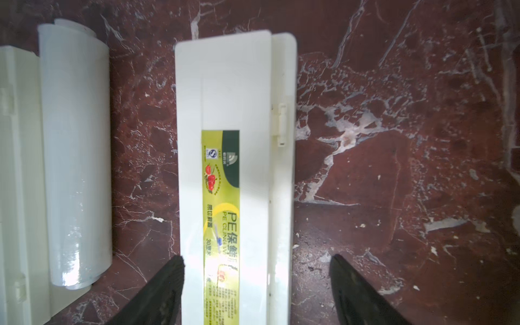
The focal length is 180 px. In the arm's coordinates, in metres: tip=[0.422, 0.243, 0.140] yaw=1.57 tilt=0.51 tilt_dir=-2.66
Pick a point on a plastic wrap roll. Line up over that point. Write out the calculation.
Plastic wrap roll: at (73, 53)
Going straight down, the gripper lands at: (269, 235)
Offset right in the image ≈ -0.247 m
Offset up in the image ≈ 0.167 m
Image right, in the arm's axes = (cos(yaw), sin(yaw)) = (cos(1.57), sin(1.57)) = (0.001, 1.000)
Image up, in the arm's axes = (-sin(yaw), cos(yaw)) = (-1.000, 0.001)
Move = offset right × image right + offset up × image up = -0.247 × (0.001, 1.000) + 0.167 × (-1.000, 0.001) = (-0.167, -0.247) m
Target = tip + move = (0.422, 0.243) + (-0.167, -0.247) = (0.255, -0.004) m
Length of the move = √((-0.167)² + (-0.247)²) = 0.298 m
Lined up before moving (within 0.02 m)? 0.298 ≥ 0.02, so no
